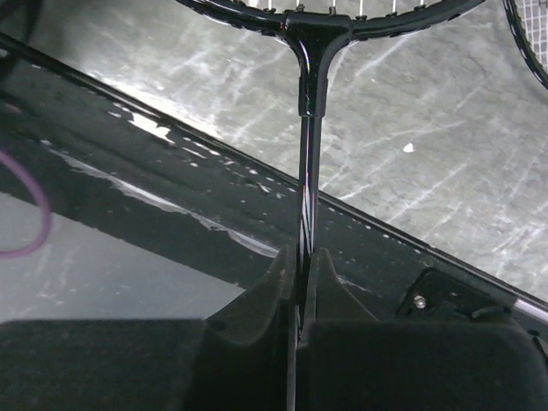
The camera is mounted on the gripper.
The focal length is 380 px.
estimated depth of point [331, 256] (inches):
14.8
point [16, 30] depth (inches):
12.6
greater camera distance (point [503, 55], point [471, 194]):
point [471, 194]
range to point [447, 237] (inches):
14.4
3D dist point [503, 55] to point [471, 194] (inches):
4.9
point [34, 36] depth value (inches):
12.6
depth at point [136, 117] (inches):
13.3
point [16, 30] / point [447, 237] distance (inches):
16.2
